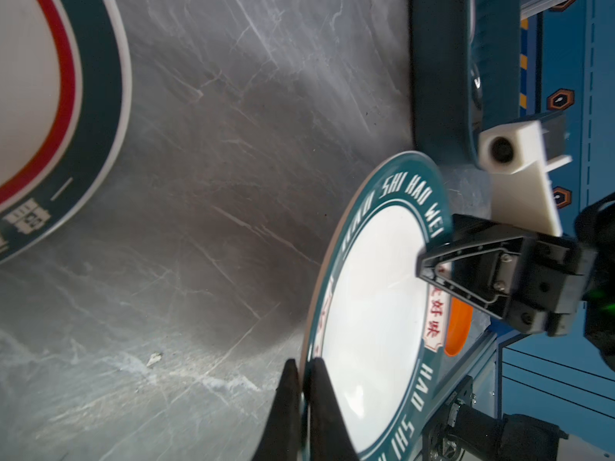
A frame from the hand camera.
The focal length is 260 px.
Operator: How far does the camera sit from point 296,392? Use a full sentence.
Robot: As far as I can tell, point 296,392 is 74 mm from the camera.
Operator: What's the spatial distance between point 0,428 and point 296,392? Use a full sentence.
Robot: The segment joining point 0,428 and point 296,392 has a length of 142 mm.
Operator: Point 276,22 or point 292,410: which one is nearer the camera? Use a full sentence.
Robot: Point 276,22 and point 292,410 differ in depth, and the closer of them is point 292,410.
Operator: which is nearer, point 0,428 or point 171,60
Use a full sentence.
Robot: Of the two, point 0,428 and point 171,60, the one nearest the camera is point 0,428.
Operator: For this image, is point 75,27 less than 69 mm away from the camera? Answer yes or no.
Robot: no
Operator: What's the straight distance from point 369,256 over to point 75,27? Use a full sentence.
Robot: As the crow flies, point 369,256 to point 75,27 is 176 mm.
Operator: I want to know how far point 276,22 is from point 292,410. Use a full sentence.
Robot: Going straight from point 276,22 to point 292,410 covers 234 mm.
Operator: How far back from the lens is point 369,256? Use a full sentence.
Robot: Point 369,256 has a depth from the camera of 147 mm.
